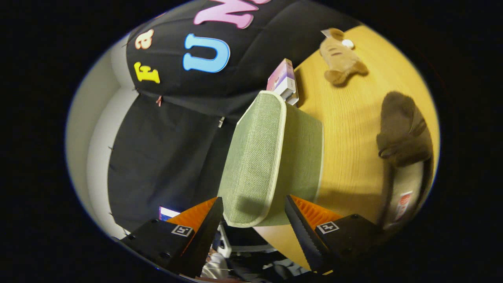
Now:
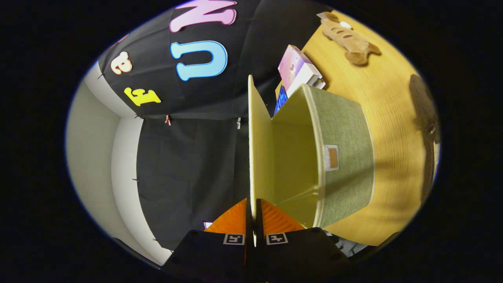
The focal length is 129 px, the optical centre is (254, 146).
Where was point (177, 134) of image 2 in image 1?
[163, 117]
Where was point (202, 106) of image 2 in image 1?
[194, 97]
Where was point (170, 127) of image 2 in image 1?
[159, 108]
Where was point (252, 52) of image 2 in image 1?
[253, 58]
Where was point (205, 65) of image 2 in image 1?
[208, 61]
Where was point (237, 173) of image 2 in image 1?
[204, 167]
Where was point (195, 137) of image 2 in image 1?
[177, 124]
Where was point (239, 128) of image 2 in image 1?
[219, 126]
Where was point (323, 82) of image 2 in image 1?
[297, 98]
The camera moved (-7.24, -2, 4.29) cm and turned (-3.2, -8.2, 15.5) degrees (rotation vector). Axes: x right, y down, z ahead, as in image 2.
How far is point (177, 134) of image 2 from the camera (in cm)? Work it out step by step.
In image 1: (163, 117)
Lens distortion: too large to triangulate
Depth by eye ≈ 101.5 cm
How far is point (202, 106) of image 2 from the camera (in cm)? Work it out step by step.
In image 1: (194, 97)
Lens distortion: too large to triangulate
Depth by eye ≈ 97.3 cm
